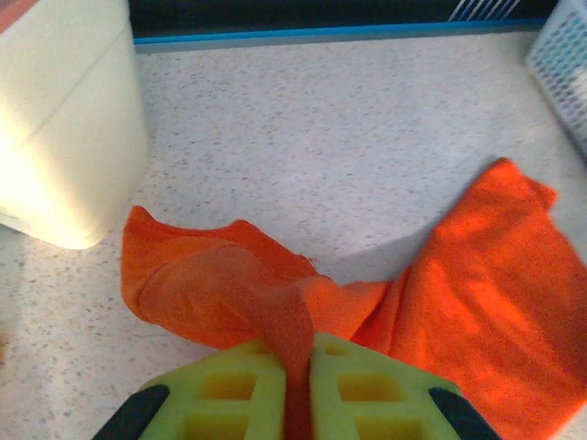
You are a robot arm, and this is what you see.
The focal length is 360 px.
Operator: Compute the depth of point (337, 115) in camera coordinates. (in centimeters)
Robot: 40.3 centimeters
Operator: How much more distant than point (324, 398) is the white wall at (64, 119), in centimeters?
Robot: 11.4 centimeters
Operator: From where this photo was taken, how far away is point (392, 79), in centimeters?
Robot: 44.7 centimeters
